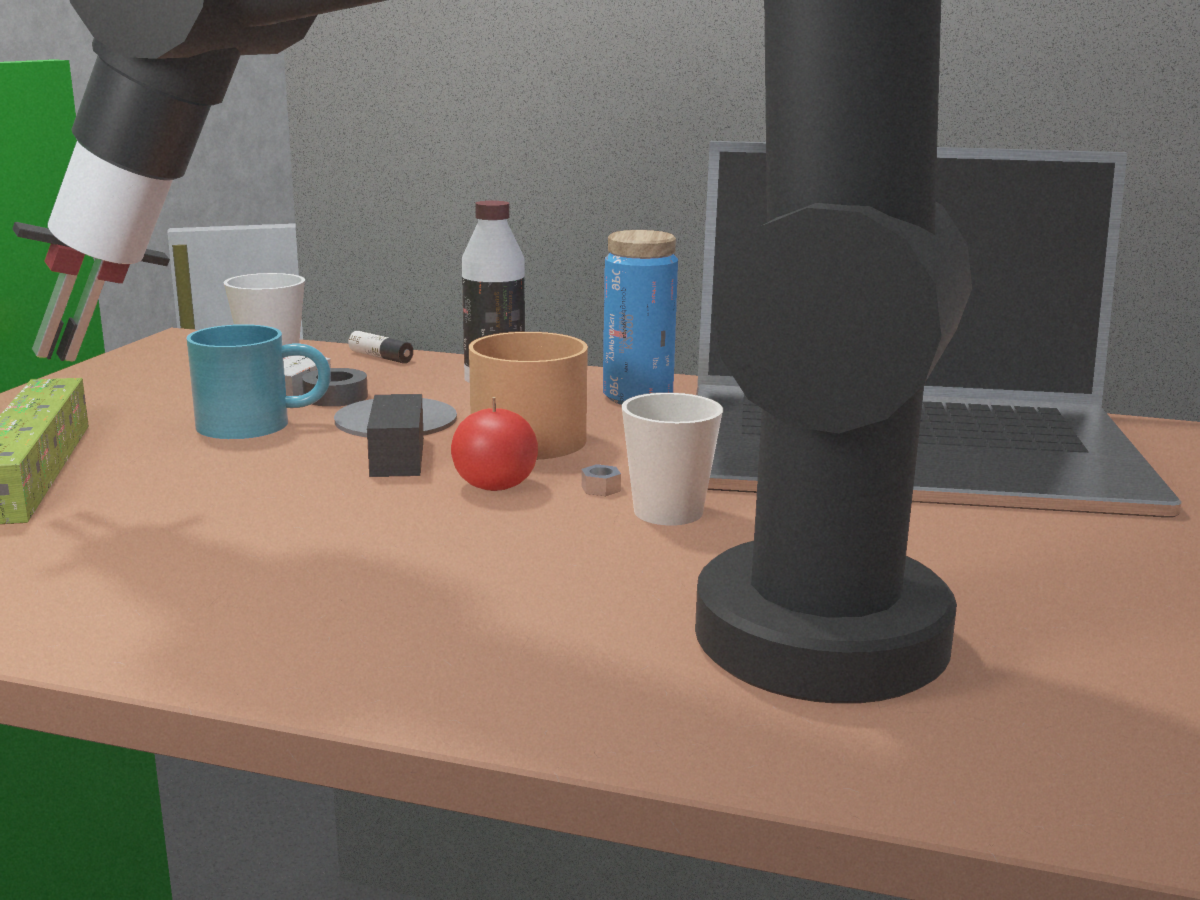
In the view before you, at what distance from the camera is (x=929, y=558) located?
0.78 m

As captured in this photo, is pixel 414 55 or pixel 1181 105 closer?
pixel 1181 105

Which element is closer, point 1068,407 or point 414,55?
point 1068,407

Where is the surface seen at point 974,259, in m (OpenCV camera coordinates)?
(0.319, -0.162, 1.053)

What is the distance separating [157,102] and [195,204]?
4309 mm

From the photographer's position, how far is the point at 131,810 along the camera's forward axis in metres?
1.50

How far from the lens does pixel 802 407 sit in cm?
57.9

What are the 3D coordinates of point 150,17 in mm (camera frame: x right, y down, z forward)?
(-254, -244, 698)

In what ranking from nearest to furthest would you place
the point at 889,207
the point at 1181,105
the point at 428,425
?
the point at 889,207 < the point at 428,425 < the point at 1181,105

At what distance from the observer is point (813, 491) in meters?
0.61

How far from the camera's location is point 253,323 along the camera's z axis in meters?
1.16

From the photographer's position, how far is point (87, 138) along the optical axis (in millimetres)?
748

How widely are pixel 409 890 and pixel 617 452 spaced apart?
1.16m

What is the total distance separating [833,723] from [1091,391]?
58.3 centimetres

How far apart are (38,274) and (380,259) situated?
0.42 metres

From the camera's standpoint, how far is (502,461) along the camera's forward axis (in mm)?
850

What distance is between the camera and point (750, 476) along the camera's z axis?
2.891ft
